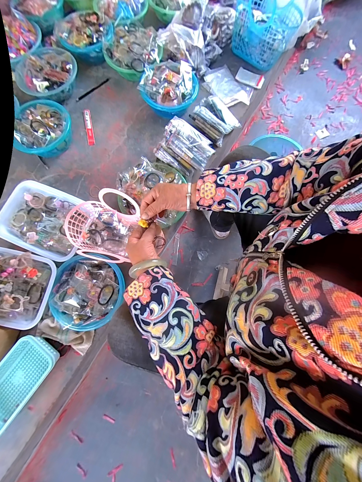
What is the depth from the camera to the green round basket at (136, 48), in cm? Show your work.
Edges: (151, 27), (114, 70)
Real span parallel to the image plane ≈ 24.5 cm
Apparent span = √((151 - 114)² + (70 - 27)²) = 57 px
Focal length ≈ 180 px
Depth = focal length · real span / apparent span = 180 · 24.5 / 57 = 77.4 cm
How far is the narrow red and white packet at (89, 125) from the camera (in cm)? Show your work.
Edges: (86, 109), (92, 145)
Real span parallel to the image plane ≈ 15.2 cm
Apparent span = √((92 - 86)² + (145 - 109)²) = 36 px
Depth = focal length · real span / apparent span = 180 · 15.2 / 36 = 76.0 cm
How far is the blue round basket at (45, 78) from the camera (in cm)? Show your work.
Edges: (13, 72), (77, 72)
Real span parallel to the image plane ≈ 26.5 cm
Apparent span = 77 - 13 = 64 px
Depth = focal length · real span / apparent span = 180 · 26.5 / 64 = 74.5 cm
